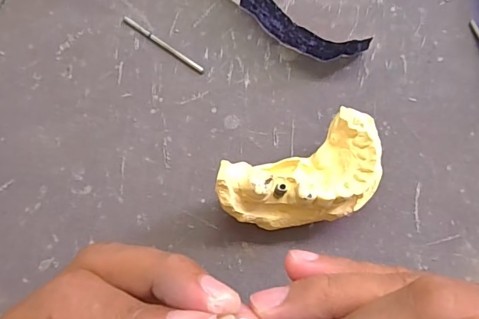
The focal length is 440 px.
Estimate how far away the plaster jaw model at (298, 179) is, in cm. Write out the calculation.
Opposite edges: (224, 210), (381, 140)
Physical size ≈ 7.0 cm
Size in the image = √((381 - 224)² + (210 - 140)²) = 172 px
Distance from the camera = focal length × physical size / size in the image = 440 × 7.0 / 172 = 17.9 cm
